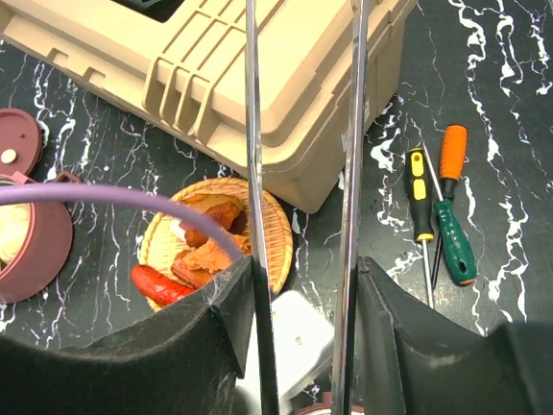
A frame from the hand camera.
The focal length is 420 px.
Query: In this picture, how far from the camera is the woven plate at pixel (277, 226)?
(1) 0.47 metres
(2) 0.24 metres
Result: (1)
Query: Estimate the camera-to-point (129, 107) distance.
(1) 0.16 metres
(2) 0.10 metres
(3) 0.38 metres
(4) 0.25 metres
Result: (3)
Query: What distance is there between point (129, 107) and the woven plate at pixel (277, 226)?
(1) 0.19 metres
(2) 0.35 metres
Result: (1)
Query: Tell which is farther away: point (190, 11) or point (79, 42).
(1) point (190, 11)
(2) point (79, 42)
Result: (2)
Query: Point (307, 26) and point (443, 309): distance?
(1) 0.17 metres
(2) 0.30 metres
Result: (2)
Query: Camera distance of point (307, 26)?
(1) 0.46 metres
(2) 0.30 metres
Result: (2)
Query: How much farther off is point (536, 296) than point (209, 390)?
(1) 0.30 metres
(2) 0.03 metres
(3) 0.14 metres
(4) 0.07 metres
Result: (1)
